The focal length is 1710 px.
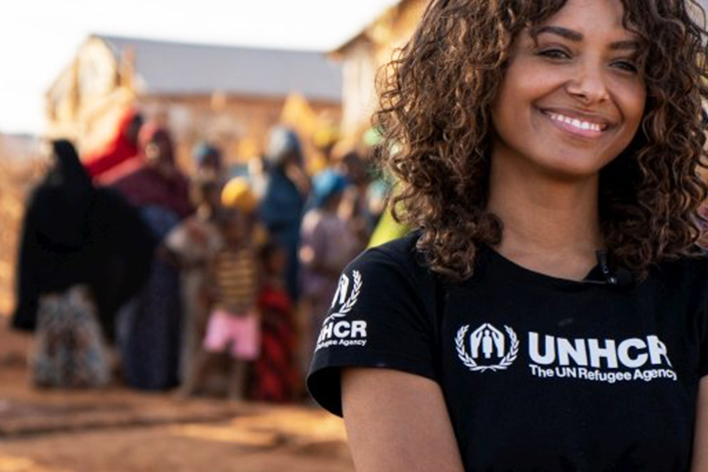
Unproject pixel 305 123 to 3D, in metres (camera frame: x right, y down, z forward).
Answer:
(-0.58, -1.33, 20.26)

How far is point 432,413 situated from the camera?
6.47ft

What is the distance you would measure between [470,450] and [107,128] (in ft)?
36.4

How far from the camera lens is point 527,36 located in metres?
2.11

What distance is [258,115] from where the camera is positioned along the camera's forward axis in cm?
3676

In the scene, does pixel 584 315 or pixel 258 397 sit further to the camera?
pixel 258 397

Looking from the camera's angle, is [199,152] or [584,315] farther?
[199,152]

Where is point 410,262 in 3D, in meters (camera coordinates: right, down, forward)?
(0.07, 0.03, 2.05)

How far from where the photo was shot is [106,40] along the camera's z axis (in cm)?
3937

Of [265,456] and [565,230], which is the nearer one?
[565,230]

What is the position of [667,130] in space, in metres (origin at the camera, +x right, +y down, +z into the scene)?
(0.40, -0.13, 2.19)

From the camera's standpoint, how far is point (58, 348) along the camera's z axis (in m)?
11.4

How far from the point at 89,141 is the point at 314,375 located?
11718 millimetres

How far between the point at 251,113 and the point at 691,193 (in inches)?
1377

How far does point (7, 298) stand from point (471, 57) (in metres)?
16.8

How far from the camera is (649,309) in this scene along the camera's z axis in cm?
206

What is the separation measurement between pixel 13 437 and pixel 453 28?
7045mm

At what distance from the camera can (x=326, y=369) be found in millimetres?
2030

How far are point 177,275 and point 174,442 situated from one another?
3.03 m

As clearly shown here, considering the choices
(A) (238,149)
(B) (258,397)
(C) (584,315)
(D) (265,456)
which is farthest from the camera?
(A) (238,149)

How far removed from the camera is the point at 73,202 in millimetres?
11423

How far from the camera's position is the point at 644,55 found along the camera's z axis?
6.97 ft

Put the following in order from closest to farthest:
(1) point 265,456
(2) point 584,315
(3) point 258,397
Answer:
(2) point 584,315
(1) point 265,456
(3) point 258,397
